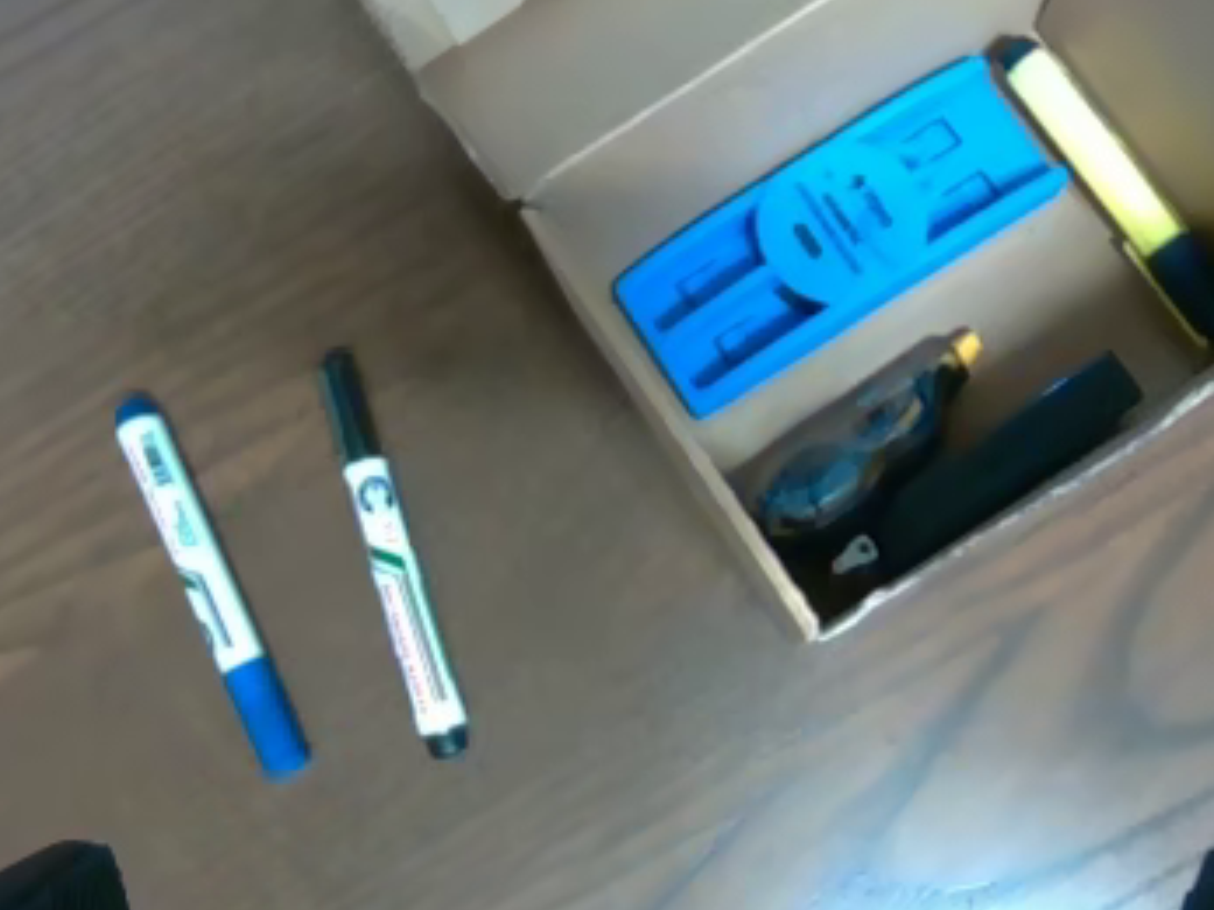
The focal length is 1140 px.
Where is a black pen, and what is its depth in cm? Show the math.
Location: (393, 547)
Endpoints: (336, 350), (451, 757)
Apparent size = sqrt((451 - 336)**2 + (757 - 350)**2) = 423 px
Actual size ~ 14.3 cm
Distance = focal length * actual size / apparent size = 1140 * 14.3 / 423 = 38.5 cm
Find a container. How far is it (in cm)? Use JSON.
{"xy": [669, 15], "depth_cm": 32.7}
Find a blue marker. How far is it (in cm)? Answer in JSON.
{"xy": [208, 582], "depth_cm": 37.6}
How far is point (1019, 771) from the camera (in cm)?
35.8
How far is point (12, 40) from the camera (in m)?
0.428
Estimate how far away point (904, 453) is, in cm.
34.2
